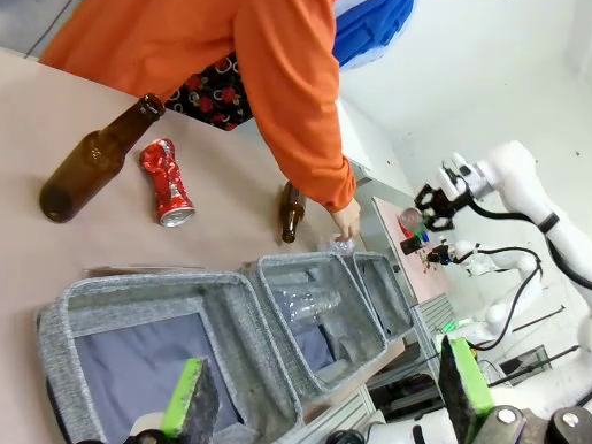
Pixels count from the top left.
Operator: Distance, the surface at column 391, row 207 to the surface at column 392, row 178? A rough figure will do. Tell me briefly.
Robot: Straight line: 43 cm.
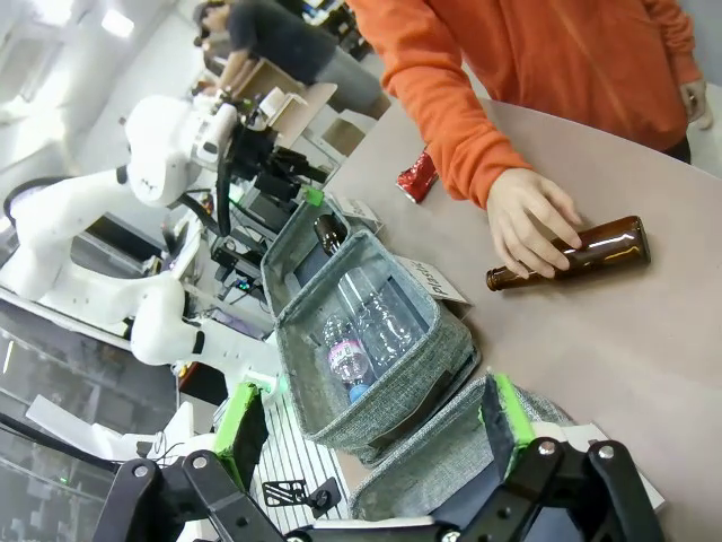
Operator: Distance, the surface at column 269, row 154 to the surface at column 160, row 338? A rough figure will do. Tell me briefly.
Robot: Straight line: 52 cm.
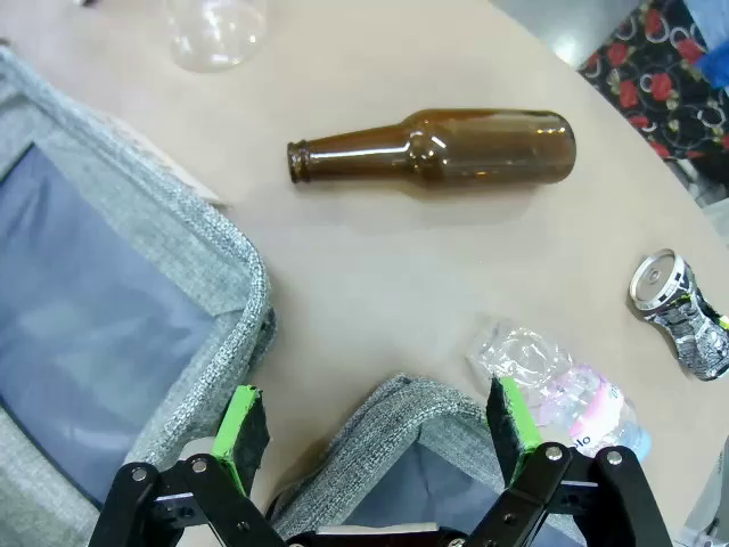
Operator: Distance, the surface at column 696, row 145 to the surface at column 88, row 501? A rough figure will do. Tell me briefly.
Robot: Straight line: 92 cm.
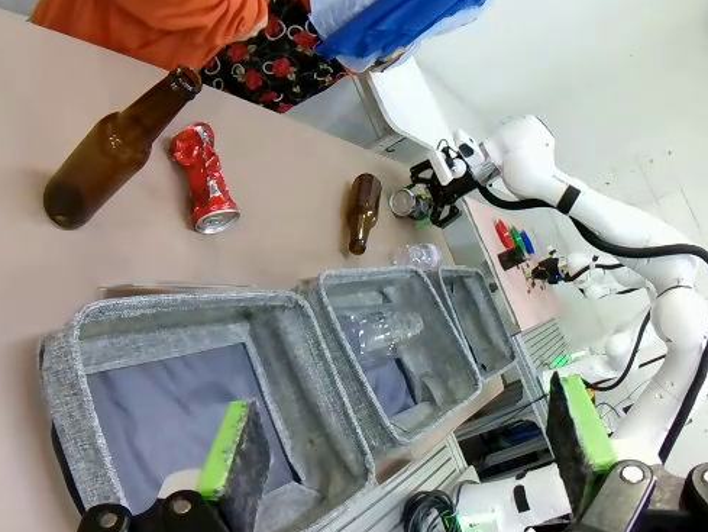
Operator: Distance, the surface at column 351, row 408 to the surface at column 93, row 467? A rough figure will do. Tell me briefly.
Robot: Straight line: 28 cm.
